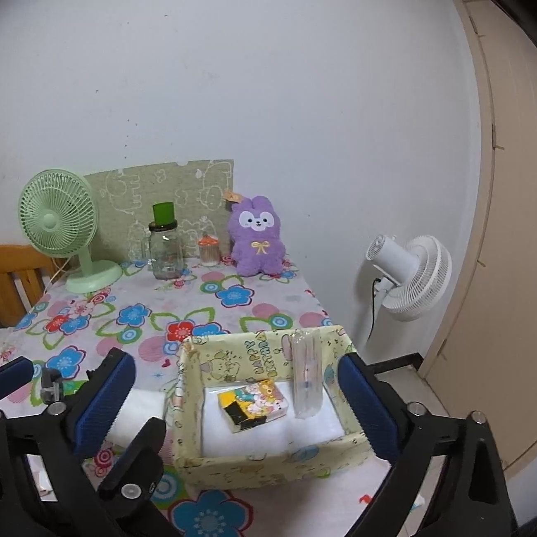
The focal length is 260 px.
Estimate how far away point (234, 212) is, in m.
0.656
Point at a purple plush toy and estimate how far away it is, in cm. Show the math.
Location: (259, 250)
Edge pixels: (233, 240), (279, 233)
Span in pixels = √((279 − 233)² + (240 − 233)²) = 47 px
Physical span ≈ 12.0 cm
Distance from the camera = focal length × physical span ÷ span in pixels = 260 × 12.0 ÷ 47 = 66.4 cm
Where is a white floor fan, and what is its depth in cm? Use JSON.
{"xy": [415, 271], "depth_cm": 61.4}
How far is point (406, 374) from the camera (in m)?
1.147
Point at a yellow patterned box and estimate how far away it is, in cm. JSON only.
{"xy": [257, 403], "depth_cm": 27.8}
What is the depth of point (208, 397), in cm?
30.5
